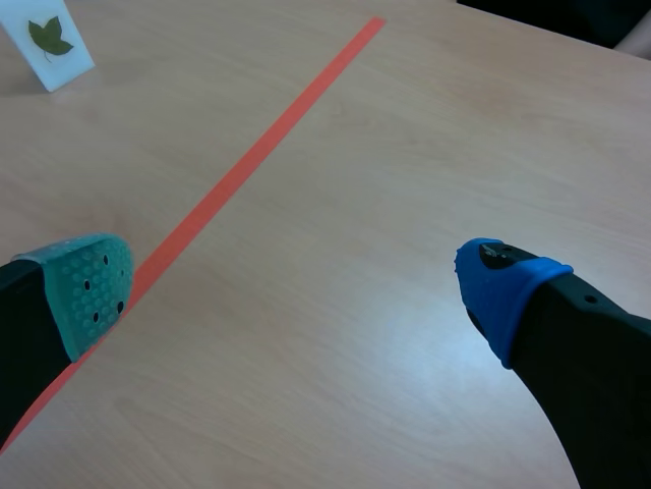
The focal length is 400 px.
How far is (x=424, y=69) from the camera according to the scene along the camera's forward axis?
1.588 feet

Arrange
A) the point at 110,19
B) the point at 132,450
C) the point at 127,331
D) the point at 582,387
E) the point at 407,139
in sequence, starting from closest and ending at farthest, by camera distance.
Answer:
the point at 582,387
the point at 132,450
the point at 127,331
the point at 407,139
the point at 110,19

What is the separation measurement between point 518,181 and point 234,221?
0.278 meters

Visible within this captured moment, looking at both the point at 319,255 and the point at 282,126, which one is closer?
the point at 319,255

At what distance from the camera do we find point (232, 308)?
1.017 ft

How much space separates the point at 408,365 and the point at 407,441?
5.1 cm

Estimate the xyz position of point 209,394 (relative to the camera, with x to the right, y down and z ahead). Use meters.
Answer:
(-0.085, 0.106, 0.275)

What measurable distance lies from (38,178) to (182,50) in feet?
0.754

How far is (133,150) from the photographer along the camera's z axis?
39.3 cm

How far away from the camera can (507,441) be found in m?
0.268

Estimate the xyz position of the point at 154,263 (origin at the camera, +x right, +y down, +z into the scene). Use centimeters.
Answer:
(-14.7, 1.7, 32.7)

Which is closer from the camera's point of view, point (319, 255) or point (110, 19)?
point (319, 255)

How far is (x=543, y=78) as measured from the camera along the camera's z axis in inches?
19.03

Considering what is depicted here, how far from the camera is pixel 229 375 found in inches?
11.14

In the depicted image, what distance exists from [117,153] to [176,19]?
243 mm

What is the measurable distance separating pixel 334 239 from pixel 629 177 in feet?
1.028

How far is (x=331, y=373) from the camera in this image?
28.7 centimetres

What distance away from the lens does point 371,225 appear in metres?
0.358

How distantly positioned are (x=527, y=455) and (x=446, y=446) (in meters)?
0.055

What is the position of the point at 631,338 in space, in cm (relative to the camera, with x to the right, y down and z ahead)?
(4.7, 1.5, 6.1)

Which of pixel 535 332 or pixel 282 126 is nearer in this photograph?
pixel 535 332

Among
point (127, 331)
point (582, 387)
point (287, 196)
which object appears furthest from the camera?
point (287, 196)

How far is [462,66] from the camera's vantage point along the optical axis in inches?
19.32
